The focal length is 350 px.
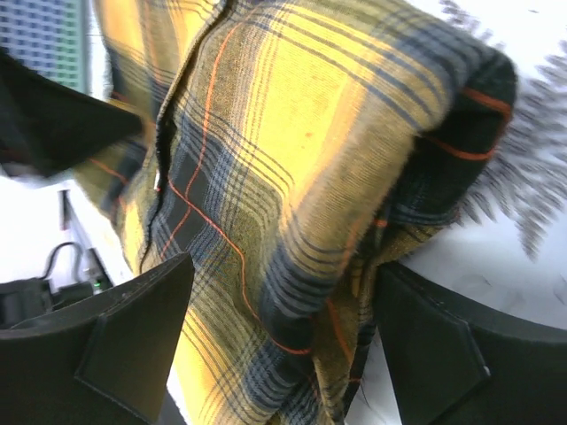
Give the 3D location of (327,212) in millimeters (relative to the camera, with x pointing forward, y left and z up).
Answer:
(92, -11, 1)

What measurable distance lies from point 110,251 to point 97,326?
467 mm

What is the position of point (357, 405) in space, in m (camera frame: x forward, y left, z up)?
(0.163, -0.035, -0.090)

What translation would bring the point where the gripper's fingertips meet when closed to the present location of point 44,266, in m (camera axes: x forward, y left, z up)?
(0.633, 0.542, -0.094)

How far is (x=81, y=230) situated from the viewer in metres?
0.65

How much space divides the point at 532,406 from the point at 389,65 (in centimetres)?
7.1

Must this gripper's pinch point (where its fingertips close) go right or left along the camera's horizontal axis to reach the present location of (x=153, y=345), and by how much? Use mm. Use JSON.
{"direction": "left", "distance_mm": 38}

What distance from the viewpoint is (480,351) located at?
0.215 ft

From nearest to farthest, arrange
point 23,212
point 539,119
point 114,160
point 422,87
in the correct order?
point 422,87 < point 539,119 < point 114,160 < point 23,212

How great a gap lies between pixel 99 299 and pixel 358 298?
0.08 meters

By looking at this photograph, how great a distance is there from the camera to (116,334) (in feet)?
0.27

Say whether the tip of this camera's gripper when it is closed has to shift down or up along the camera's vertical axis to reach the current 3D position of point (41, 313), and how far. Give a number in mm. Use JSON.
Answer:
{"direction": "down", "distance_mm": 111}

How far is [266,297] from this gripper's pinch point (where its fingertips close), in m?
0.04

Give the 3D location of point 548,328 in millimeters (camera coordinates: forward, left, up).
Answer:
(71, -55, -23)

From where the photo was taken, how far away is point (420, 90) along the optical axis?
0.243ft

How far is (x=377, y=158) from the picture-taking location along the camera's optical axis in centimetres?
8.2

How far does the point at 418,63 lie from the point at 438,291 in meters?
0.06

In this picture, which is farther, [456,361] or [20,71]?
[20,71]

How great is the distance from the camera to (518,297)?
0.11 m

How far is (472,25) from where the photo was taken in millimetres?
107

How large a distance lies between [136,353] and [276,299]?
0.137 ft

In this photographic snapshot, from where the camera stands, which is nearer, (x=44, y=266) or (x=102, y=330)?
(x=102, y=330)

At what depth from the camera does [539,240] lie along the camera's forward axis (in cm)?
10.1

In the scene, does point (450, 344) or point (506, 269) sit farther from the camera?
point (506, 269)

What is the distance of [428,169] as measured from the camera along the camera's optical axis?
0.323ft

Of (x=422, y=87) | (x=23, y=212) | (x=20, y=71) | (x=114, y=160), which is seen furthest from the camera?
(x=23, y=212)

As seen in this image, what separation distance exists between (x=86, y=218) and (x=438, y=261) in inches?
24.27
